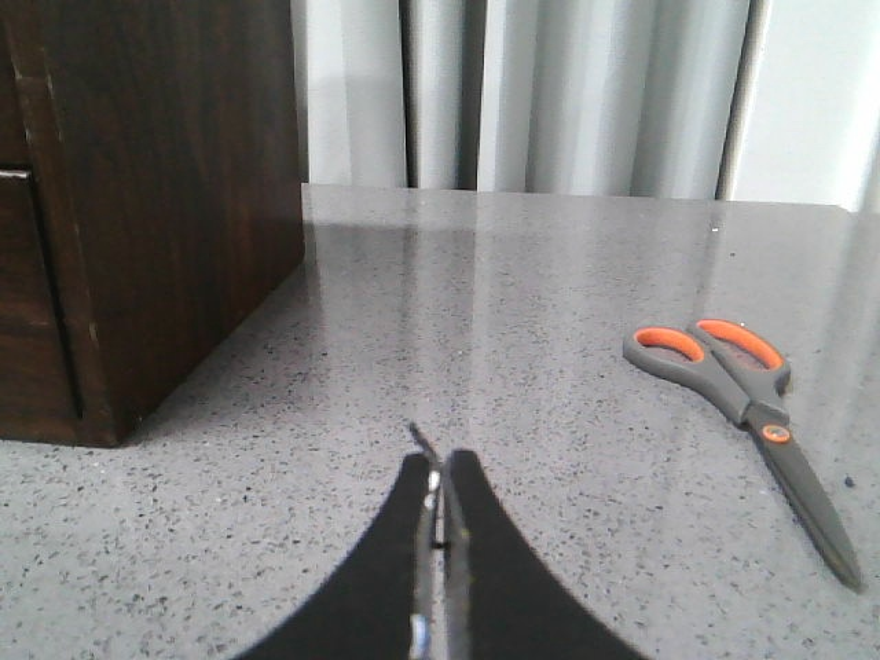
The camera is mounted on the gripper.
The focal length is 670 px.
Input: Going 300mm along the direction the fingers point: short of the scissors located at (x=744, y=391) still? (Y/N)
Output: N
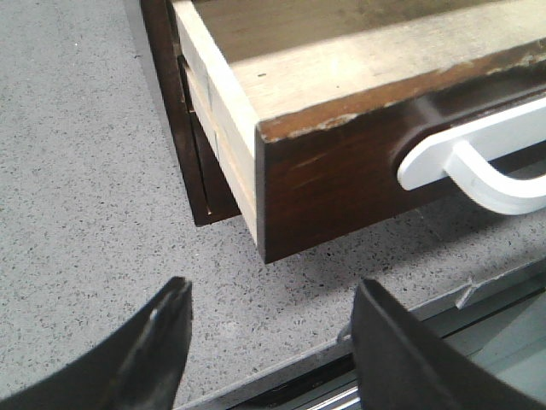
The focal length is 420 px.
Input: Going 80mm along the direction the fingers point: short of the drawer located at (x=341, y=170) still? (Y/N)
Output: N
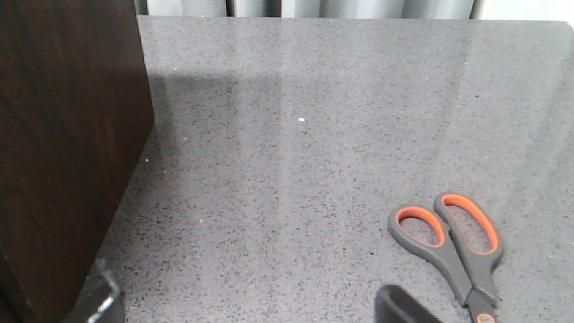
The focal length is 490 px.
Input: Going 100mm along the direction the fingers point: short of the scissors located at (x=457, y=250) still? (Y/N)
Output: Y
